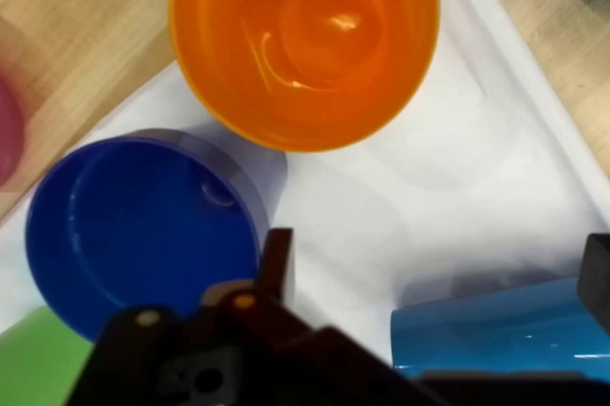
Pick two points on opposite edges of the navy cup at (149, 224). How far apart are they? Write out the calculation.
True size ≈ 9.0 cm
Edge pixels: (28, 260), (258, 193)
Size in pixels = √((258 - 28)² + (260 - 193)²) = 240 px
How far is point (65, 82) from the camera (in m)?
0.34
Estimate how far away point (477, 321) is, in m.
0.31
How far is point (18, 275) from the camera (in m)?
0.36
